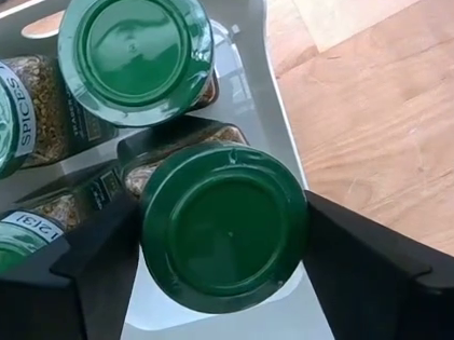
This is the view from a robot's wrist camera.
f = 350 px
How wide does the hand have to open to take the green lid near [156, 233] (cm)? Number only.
4.3
